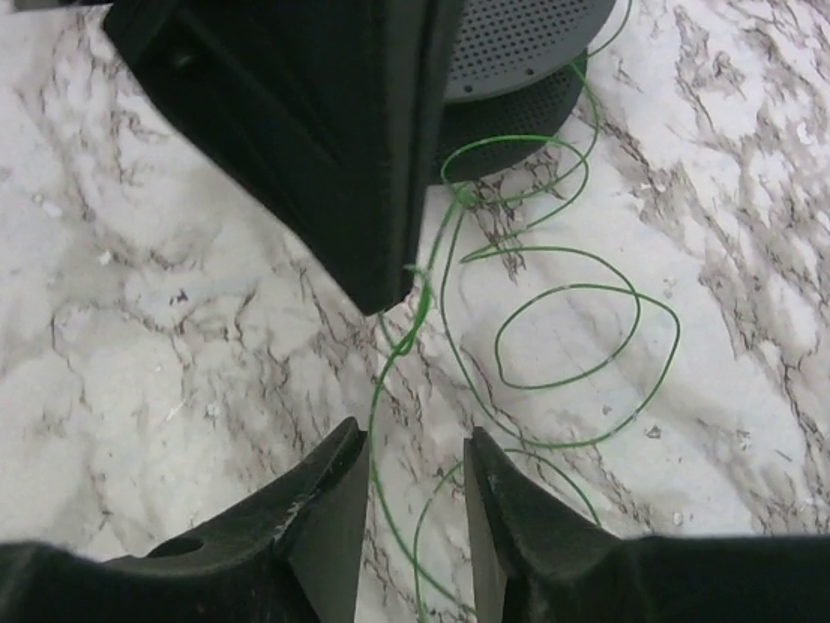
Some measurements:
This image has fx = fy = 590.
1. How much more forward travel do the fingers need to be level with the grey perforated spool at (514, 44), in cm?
20 cm
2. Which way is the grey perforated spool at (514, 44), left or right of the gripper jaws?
Right
